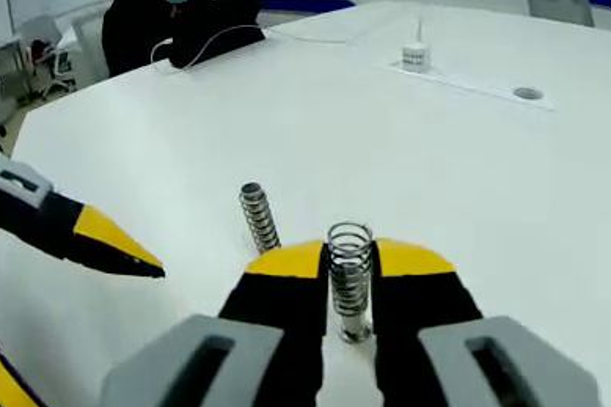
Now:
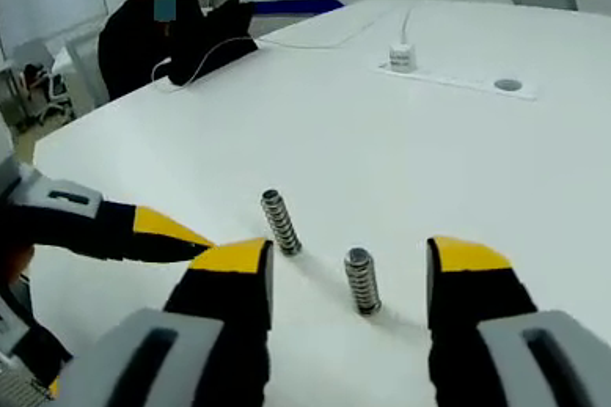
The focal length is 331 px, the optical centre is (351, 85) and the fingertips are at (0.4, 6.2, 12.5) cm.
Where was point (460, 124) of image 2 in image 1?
[475, 130]
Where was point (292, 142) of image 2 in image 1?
[288, 134]
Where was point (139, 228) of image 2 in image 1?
[79, 230]
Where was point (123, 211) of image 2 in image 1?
[69, 208]
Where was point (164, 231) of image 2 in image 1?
[103, 238]
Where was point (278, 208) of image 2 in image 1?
[260, 205]
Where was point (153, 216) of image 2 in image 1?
[98, 218]
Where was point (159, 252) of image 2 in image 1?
[98, 258]
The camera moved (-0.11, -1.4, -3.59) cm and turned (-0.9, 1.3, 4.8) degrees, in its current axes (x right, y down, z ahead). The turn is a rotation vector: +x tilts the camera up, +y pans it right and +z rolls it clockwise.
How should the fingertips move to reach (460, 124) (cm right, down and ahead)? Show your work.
In image 1: (475, 130)
Lens distortion: small
With the camera's turn undone = (475, 130) rotated by (0.9, -1.3, -4.8) degrees = (469, 114)
Parallax in y = 114 - 124 = -10 px
Pixels from centre = 114 - 85 = 29 px
Depth = (focal length · move down - pixels from centre · move ahead) / parallax = (331 · (-1.4) - 29 · (-3.59)) / (-10) = (-463.4 - (-104.11)) / (-10) = -359.29 / (-10) = 35.9 cm
Right of the camera ≈ 12.4 cm
Down from the camera ≈ 4.5 cm
Offset = (right, down, depth) - fingertips = (12.4, 4.5, 35.9) - (0.4, 6.2, 12.5) = (12.0, -1.7, 23.4) cm
Between the fingers? no
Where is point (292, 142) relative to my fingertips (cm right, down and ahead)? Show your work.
In image 1: (288, 134)
Lens distortion: small
With the camera's turn undone = (288, 134) rotated by (0.9, -1.3, -4.8) degrees = (284, 134)
Parallax in x = 284 - 292 = -8 px, too small to triangulate
Depth by eye ≈ 37.5 cm
Right of the camera ≈ -6.8 cm
Down from the camera ≈ 6.6 cm
Offset = (right, down, depth) - fingertips = (-6.8, 6.6, 37.5) - (0.4, 6.2, 12.5) = (-7.2, 0.4, 25.0) cm
Between the fingers? no
